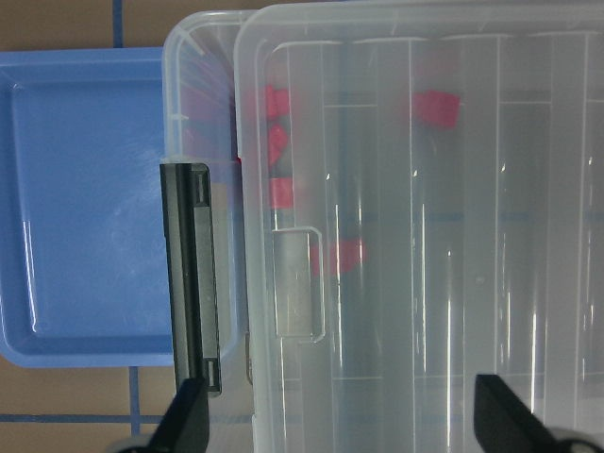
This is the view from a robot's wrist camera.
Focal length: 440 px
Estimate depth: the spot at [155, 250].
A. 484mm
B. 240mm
A
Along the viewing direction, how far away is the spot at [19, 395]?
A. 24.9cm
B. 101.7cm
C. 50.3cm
C
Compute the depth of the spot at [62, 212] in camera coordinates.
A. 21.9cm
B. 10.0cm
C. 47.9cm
C
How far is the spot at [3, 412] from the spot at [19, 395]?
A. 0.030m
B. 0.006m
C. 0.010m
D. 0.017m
A
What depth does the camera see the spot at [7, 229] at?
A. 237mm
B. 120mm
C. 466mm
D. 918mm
C
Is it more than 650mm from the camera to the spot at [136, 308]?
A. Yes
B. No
B
